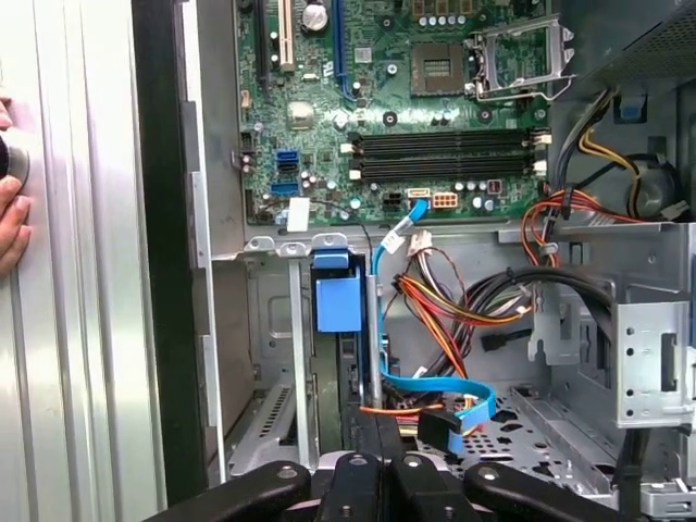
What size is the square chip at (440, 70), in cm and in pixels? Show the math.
True size ≈ 4.1 cm
Opposite edges: (411, 70), (463, 70)
Apparent size = 463 - 411 = 52 px
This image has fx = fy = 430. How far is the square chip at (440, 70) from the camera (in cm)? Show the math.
Depth = focal length * true size / apparent size = 430 * 4.1 / 52 = 33.9 cm
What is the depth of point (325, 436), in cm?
22.0
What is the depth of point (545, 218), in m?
0.34
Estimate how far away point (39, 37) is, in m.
0.36
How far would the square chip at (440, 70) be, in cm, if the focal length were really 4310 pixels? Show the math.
Depth = focal length * true size / apparent size = 4310 * 4.1 / 52 = 339.8 cm
